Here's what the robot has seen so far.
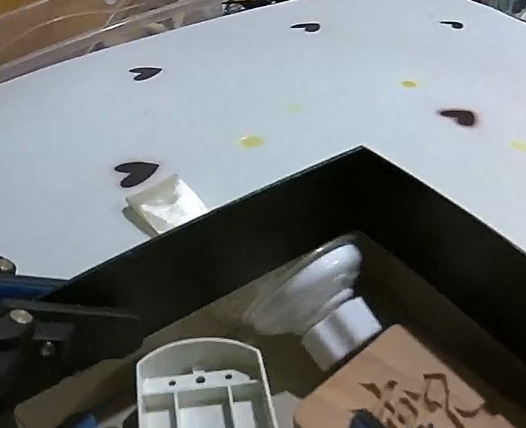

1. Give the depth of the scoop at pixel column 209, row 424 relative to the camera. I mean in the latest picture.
18.0 cm
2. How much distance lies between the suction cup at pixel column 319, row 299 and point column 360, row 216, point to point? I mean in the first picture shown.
5.5 cm
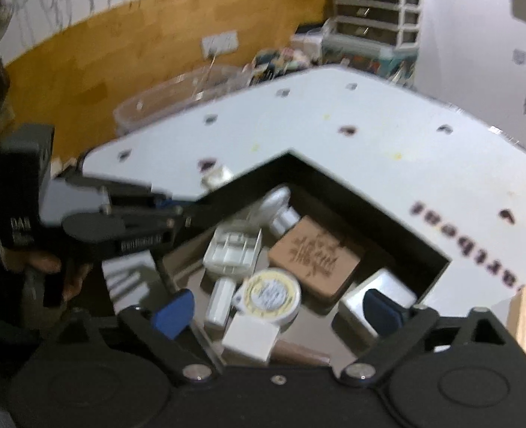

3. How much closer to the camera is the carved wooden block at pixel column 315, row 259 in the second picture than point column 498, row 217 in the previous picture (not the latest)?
4.9 cm
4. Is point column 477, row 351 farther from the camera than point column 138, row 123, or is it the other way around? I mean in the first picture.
point column 138, row 123
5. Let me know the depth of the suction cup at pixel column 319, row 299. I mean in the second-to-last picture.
20.0 cm
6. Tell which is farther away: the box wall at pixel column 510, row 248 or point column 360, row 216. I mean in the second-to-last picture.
point column 360, row 216
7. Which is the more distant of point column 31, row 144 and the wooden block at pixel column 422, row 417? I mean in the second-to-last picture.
point column 31, row 144
